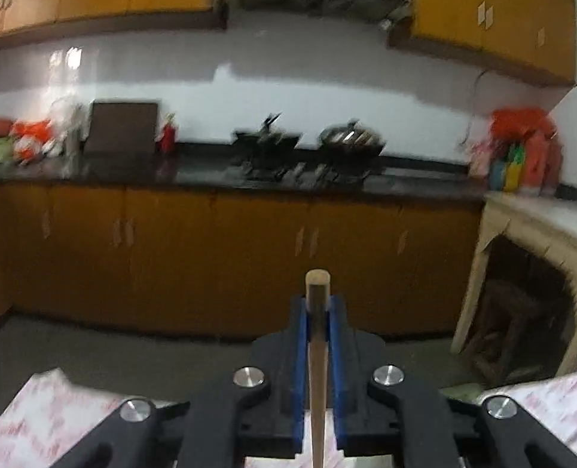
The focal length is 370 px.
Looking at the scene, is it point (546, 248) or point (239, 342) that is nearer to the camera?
point (546, 248)

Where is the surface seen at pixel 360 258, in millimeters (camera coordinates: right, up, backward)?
(306, -106, -1537)

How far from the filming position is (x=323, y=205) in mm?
1450

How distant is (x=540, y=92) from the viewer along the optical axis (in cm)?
187.1

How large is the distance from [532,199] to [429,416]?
70.95 inches

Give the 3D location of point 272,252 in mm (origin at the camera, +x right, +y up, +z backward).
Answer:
(-64, -74, -1501)

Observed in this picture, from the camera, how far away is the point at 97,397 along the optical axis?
1.519 feet

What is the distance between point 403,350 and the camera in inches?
64.78

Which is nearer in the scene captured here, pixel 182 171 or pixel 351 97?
pixel 182 171

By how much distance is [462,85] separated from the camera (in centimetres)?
186.6

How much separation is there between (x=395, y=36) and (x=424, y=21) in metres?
0.268

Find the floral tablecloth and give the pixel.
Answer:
(20,448)

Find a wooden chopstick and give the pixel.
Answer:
[317, 388]

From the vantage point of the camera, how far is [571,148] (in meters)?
1.653

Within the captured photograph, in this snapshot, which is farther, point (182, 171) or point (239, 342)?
point (239, 342)

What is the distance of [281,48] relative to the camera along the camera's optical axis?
1761 millimetres

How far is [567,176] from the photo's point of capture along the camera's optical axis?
66.91 inches

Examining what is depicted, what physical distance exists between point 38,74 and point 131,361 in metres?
1.726

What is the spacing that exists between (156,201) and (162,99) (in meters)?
0.729
